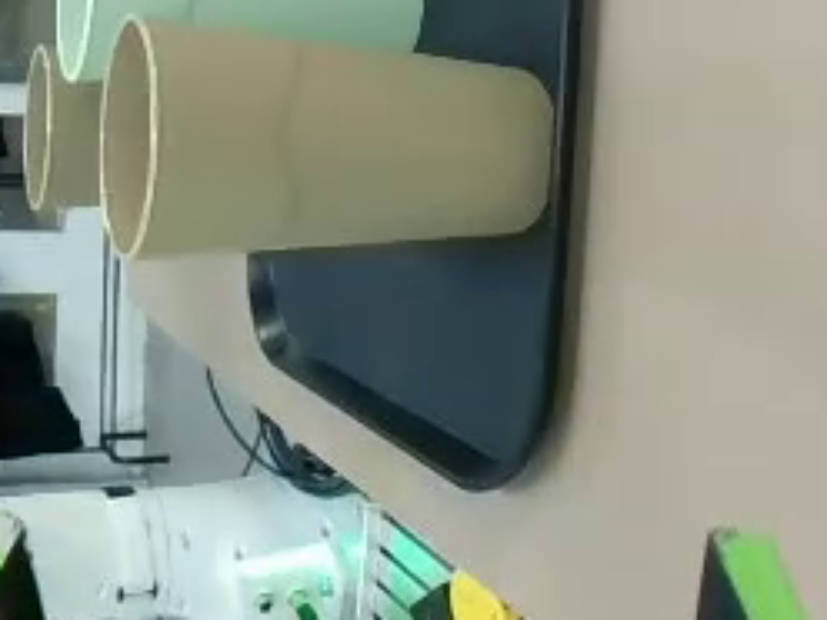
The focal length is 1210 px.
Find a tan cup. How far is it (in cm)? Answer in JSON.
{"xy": [248, 141], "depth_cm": 38.9}
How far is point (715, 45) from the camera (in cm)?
36.9
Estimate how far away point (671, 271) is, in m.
0.391
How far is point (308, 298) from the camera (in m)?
0.678
